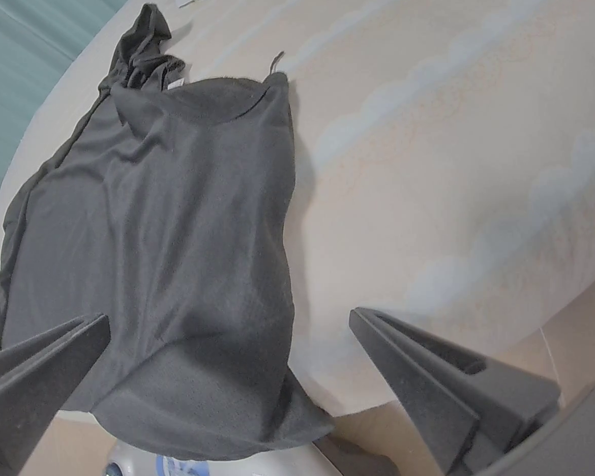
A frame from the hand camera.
Q: Which is closer: the surface at (131, 193), the surface at (355, 170)?
A: surface at (355, 170)
Q: Is it more than 3 inches from the camera to the surface at (336, 91)? (Y/N)
A: Y
Q: How far does the surface at (408, 58) lie from the point of view of this shot? I need it in inches. Round it.
A: 5
Q: Need depth of the surface at (20, 151) from the camera. I need it in inches. Round it.
A: 27
Q: Which sits further from the lens, the surface at (340, 328) or the surface at (106, 259)?
A: surface at (106, 259)
Q: what is distance between the surface at (20, 151) and the surface at (340, 328)
I need it in inches. Round it.
A: 53
Q: Now find how far the surface at (131, 193) is from the surface at (106, 259). I need it in inches. Round it.
A: 2
